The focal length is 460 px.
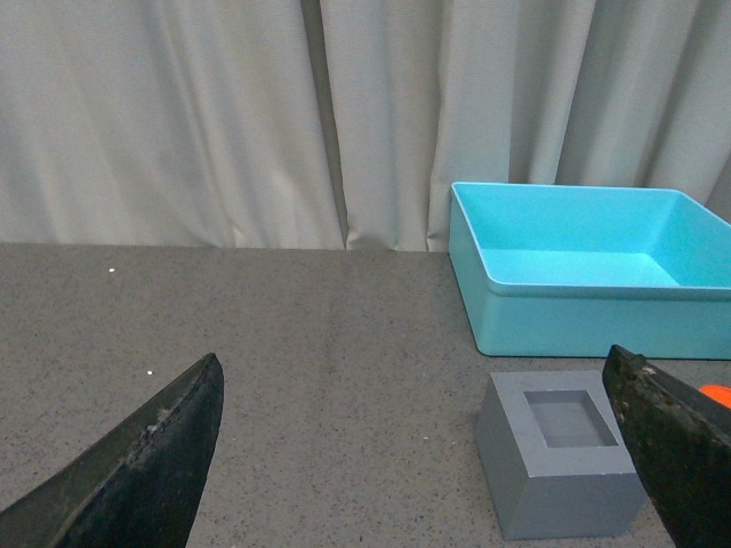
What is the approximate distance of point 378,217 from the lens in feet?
2.051

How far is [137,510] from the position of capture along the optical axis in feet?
0.221

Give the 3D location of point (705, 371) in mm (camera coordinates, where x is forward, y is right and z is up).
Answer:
(482, 364, -97)

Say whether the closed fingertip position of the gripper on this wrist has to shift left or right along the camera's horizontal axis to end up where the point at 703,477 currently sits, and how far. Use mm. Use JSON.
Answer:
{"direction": "right", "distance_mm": 45}

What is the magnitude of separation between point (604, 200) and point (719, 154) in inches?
5.98

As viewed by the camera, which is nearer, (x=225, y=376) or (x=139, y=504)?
(x=139, y=504)

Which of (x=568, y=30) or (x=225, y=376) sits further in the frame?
(x=568, y=30)

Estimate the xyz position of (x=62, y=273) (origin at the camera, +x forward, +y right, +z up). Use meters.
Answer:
(0.596, -0.399, 0.010)

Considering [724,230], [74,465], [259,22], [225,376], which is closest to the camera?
[74,465]

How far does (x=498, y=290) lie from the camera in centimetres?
42.9

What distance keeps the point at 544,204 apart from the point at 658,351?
244 mm

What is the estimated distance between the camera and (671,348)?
1.582 feet

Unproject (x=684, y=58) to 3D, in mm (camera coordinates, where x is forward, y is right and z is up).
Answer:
(572, 405, 282)

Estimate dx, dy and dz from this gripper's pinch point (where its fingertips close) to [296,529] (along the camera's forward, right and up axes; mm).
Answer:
(230, -60, -163)

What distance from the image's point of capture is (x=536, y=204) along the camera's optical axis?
0.634m

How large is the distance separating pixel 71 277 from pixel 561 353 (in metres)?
0.606

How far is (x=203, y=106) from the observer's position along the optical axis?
1.816 ft

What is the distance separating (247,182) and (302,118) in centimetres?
12.1

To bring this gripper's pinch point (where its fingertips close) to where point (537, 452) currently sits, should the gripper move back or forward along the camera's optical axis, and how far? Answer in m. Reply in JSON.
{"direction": "forward", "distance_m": 0.199}

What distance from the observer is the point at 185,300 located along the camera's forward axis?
21.92 inches

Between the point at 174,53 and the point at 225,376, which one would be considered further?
the point at 174,53

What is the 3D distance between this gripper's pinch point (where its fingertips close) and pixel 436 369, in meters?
0.382

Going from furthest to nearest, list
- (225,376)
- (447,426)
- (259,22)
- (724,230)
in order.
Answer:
1. (724,230)
2. (259,22)
3. (225,376)
4. (447,426)

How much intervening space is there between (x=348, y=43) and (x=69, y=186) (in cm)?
42.0

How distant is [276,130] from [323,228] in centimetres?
14.6

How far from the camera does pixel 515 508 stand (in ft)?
1.004

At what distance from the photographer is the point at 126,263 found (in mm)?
621
